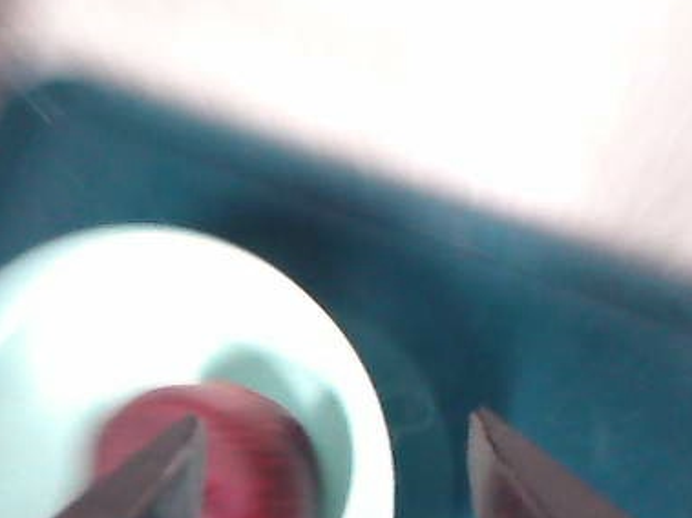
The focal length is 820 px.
Q1. To center the plum seen at x=236, y=493 on the gripper's axis, what sideways and vertical motion is required? In centimetres, please. No need to be exact. Don't use digits.
A1. left two centimetres / down five centimetres

Q2. Determine if the end effector, advanced 3.7 centimetres along its pointing direction, would still be short of the plum seen at x=236, y=493. (Y/N)
A2. Y

